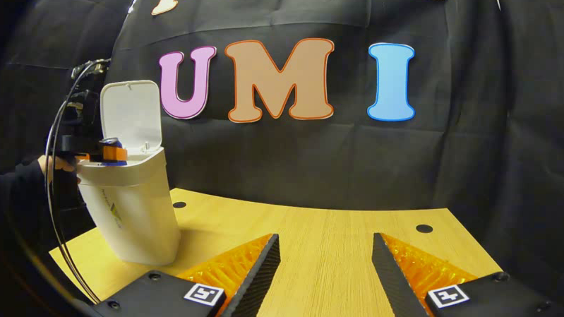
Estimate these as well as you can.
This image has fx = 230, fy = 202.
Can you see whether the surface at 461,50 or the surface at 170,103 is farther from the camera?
the surface at 170,103
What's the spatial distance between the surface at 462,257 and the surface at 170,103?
108.8 cm
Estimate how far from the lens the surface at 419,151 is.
64.2 cm
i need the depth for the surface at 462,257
38.0 cm
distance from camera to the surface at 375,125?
66.2 cm
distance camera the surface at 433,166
64.0 cm
